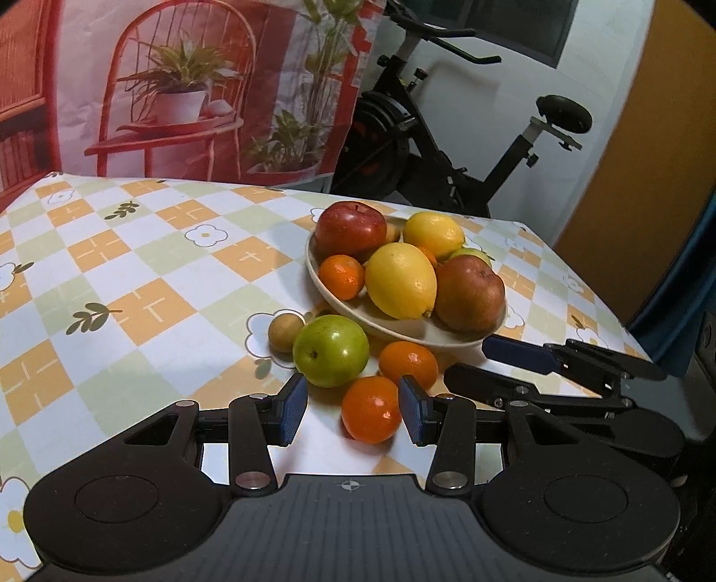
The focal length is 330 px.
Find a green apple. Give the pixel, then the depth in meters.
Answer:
[331,356], 0.186 meters

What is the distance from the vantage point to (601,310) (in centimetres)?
40.3

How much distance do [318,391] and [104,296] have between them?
18.5 centimetres

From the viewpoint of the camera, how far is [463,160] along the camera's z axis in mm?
1321

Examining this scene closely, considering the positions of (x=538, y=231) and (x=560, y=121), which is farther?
(x=538, y=231)

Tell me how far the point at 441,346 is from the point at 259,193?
30.6cm

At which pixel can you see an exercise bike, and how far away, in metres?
(426, 142), 1.145 metres

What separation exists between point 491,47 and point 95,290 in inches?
61.63

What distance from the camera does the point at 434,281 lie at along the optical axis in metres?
0.25

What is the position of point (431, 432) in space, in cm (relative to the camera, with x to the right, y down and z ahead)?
(2.7, 4.4, 10.3)

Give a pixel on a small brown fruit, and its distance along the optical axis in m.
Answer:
(286,333), 0.211 m

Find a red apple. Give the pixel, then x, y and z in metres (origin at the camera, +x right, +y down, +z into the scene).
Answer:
(351, 228), at (0.001, -0.060, 0.269)

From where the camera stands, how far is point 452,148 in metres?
1.33

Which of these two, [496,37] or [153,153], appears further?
[496,37]

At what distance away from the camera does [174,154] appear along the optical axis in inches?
27.82

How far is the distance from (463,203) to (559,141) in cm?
45.3

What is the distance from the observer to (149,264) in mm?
251

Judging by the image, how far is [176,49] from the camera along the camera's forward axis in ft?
1.68

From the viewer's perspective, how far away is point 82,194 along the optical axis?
308mm

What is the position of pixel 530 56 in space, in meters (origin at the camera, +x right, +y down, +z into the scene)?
(0.780, -1.061, 0.972)

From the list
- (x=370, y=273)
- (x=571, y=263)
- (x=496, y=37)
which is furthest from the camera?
(x=496, y=37)

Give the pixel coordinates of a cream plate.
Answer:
(342, 311)
